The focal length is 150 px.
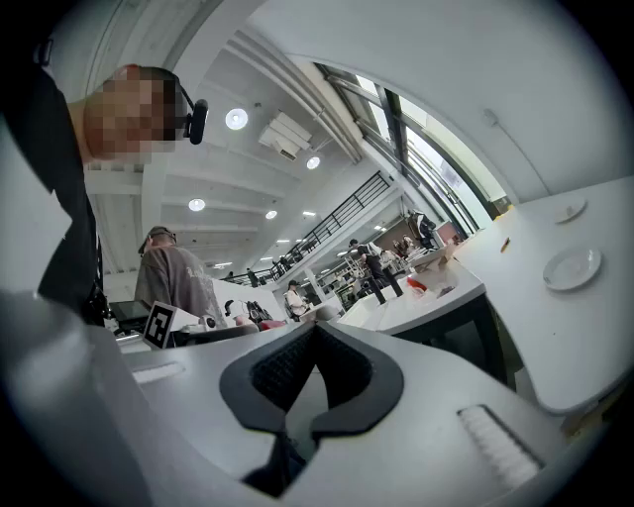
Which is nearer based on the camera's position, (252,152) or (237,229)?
(252,152)

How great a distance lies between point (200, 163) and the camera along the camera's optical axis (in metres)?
3.56

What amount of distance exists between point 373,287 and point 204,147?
5.27 metres

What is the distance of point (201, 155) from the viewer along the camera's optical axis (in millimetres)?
3382

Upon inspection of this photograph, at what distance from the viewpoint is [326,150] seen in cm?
487.1

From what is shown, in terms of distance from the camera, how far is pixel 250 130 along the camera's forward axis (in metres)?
3.44

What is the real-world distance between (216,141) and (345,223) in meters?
5.09

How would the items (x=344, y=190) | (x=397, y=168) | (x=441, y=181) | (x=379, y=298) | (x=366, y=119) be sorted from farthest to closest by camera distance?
(x=344, y=190), (x=397, y=168), (x=366, y=119), (x=441, y=181), (x=379, y=298)

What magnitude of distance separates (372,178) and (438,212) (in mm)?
2696

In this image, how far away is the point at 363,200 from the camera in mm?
5434

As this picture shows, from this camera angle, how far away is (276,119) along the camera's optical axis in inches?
121.96

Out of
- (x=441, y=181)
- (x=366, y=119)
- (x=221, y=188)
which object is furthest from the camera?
(x=221, y=188)

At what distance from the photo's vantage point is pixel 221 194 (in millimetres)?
4898

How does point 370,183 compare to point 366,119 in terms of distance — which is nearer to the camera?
point 366,119

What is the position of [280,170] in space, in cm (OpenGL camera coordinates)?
(-137.5, 291.2, -530.7)

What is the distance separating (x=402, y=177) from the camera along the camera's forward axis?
3828 mm

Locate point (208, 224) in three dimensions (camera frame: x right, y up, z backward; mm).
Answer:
(-4591, 954, -5530)

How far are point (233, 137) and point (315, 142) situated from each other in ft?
8.41

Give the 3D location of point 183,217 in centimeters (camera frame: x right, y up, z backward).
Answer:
(-506.9, 112.1, -456.1)

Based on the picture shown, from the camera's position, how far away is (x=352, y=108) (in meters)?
3.05

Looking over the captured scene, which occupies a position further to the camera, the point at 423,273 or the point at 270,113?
the point at 270,113

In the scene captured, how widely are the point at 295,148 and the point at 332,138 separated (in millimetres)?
1315

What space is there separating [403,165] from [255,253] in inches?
290.64
